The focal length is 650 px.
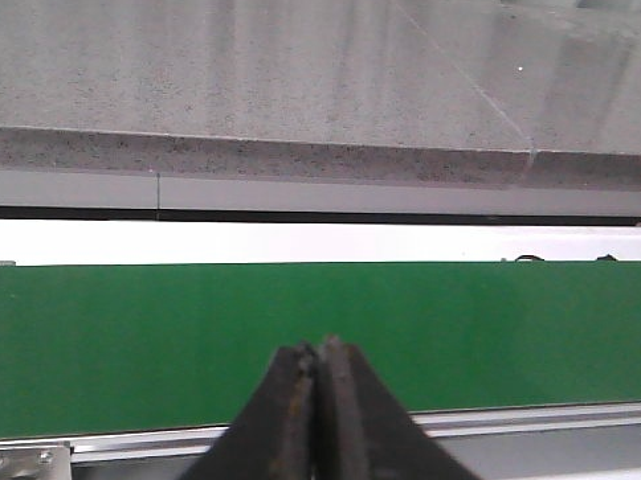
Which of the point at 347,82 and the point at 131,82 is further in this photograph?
the point at 347,82

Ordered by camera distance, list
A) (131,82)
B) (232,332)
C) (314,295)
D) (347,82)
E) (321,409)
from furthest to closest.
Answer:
(347,82) → (131,82) → (314,295) → (232,332) → (321,409)

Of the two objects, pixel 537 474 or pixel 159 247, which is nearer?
pixel 537 474

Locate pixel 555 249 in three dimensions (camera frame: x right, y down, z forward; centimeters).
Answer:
(24.8, 1.0, 69.1)

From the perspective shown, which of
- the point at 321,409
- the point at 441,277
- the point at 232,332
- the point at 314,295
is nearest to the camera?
the point at 321,409

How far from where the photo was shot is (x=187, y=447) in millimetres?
363

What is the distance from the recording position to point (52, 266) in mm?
454

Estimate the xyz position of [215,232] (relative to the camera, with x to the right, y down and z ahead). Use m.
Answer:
(-0.104, -0.008, 0.636)

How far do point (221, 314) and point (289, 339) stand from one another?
0.050 meters

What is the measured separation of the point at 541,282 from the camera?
514 mm

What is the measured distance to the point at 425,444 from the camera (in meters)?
0.083

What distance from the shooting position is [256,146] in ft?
2.008

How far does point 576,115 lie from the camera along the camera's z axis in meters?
0.765

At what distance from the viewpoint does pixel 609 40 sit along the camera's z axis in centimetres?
109.2

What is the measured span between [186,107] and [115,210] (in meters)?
0.124

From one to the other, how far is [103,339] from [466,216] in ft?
1.432

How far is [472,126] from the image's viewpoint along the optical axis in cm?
70.4

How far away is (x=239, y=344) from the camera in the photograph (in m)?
0.415

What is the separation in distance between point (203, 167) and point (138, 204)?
0.261 feet

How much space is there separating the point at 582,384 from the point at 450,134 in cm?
32.5

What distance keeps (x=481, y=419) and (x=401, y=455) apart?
0.340 m

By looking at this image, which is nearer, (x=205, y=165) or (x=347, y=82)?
(x=205, y=165)

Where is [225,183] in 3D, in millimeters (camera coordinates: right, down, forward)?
(-93, -56, 639)
